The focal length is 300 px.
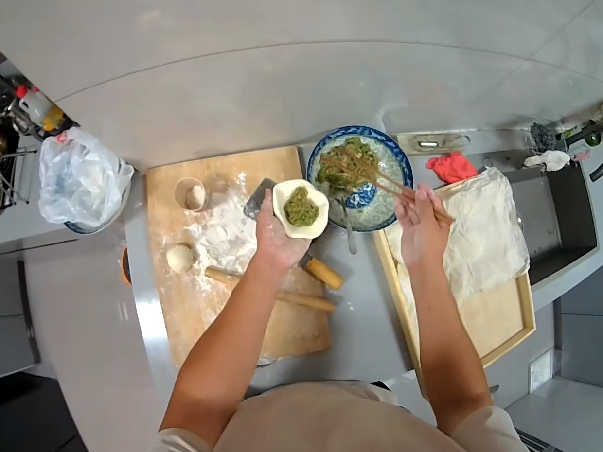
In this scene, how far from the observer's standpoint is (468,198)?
646 millimetres

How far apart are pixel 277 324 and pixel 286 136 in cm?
41.5

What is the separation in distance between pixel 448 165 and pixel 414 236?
0.35 metres

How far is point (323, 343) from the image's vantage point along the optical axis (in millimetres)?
619

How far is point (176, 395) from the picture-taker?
12.62 inches

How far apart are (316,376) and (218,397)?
36.2cm

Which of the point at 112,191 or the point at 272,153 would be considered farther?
the point at 272,153

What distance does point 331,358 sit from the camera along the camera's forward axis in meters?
0.63

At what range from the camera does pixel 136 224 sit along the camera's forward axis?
0.62 metres

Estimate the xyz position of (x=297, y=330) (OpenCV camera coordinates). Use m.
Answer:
(-0.010, 0.226, 0.617)

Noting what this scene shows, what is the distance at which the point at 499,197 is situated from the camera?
65.3 cm

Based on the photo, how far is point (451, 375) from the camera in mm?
375

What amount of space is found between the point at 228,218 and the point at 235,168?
11.3cm

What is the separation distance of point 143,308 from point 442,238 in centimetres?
63.3

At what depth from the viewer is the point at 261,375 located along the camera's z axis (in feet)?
2.04

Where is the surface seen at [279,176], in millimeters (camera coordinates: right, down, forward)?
(-48, -107, 646)

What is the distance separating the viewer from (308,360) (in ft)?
2.03

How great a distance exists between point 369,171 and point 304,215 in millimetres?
217

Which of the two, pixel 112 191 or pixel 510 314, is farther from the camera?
pixel 510 314

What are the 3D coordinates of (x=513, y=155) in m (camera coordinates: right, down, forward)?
(0.672, -0.213, 0.755)
